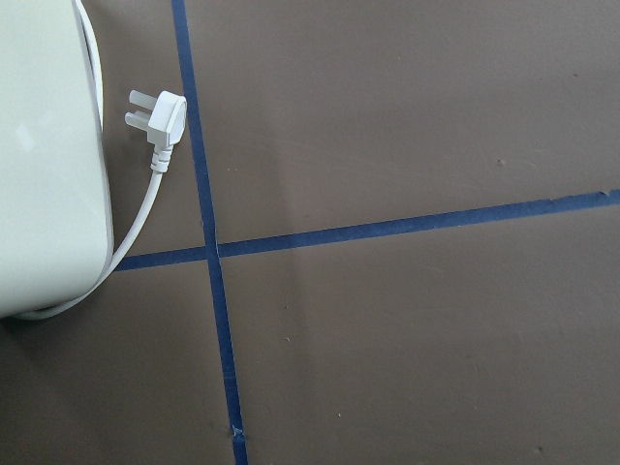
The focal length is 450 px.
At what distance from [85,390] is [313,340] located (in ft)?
0.615

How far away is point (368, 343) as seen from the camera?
1.041ft

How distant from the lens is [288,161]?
325 millimetres

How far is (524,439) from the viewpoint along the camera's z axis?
0.301 meters

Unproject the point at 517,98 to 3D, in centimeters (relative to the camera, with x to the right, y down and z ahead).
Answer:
(13.7, -9.1, 29.9)

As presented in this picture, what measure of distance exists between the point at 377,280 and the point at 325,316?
4.5 cm

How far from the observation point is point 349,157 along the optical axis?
317 mm

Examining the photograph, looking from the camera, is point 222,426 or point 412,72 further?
point 222,426

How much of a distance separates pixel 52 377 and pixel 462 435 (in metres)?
0.315

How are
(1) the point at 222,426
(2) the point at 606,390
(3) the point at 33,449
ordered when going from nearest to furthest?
(2) the point at 606,390, (1) the point at 222,426, (3) the point at 33,449

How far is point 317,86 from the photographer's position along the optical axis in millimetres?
320

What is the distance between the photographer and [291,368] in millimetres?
327

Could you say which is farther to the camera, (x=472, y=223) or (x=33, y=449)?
(x=33, y=449)

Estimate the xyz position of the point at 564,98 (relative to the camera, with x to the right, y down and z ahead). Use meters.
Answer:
(0.166, -0.090, 0.294)

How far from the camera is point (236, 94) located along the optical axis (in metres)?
0.330

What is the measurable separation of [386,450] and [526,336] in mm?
125

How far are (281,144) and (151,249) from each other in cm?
12.7

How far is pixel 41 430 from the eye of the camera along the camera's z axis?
361mm

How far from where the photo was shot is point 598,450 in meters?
0.294

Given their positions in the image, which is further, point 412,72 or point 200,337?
point 200,337

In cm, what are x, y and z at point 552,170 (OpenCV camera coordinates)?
(15.9, -4.2, 29.6)

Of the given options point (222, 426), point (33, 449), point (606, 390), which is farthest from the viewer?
point (33, 449)

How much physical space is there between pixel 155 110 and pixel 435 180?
19.6cm
